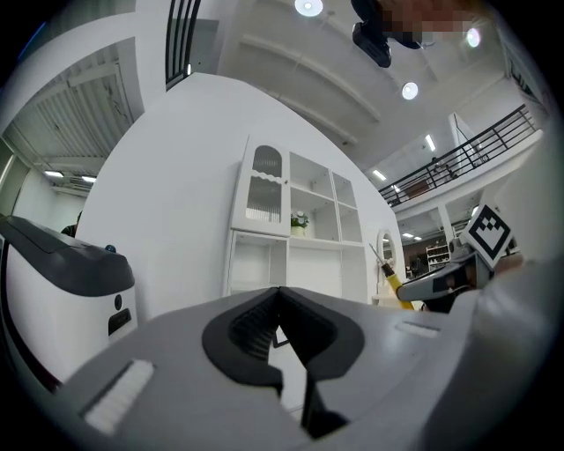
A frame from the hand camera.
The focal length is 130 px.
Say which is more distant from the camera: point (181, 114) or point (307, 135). Between point (181, 114) and point (307, 135), the greater distance from the camera belongs to point (307, 135).
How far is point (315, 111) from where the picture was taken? The camera is separated from point (315, 111) by 395.8 centimetres.
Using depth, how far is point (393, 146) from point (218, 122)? The straight-line distance between point (393, 146) and point (218, 122) is 637.9 centimetres.
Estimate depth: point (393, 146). From where the picture was taken, point (393, 146) is about 398.1 centimetres away.
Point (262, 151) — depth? The estimated depth of point (262, 151) from the camera is 76.6 centimetres.
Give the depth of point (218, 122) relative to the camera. From the viewpoint of this photo, point (218, 122) is 100.9 centimetres away.
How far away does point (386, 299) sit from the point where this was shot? Point (386, 299) sits 108.6 centimetres from the camera.
